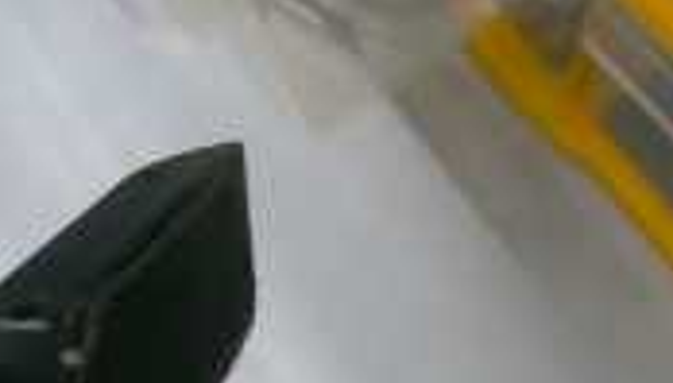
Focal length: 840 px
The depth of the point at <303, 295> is 316mm.
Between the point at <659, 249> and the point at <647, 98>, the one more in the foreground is the point at <647, 98>.
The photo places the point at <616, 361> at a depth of 292mm.
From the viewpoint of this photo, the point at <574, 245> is 308mm away.
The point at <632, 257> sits 303mm from the camera.
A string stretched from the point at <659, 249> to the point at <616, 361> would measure 43mm.
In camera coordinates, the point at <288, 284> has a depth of 318mm.
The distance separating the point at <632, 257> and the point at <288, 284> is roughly 128mm.
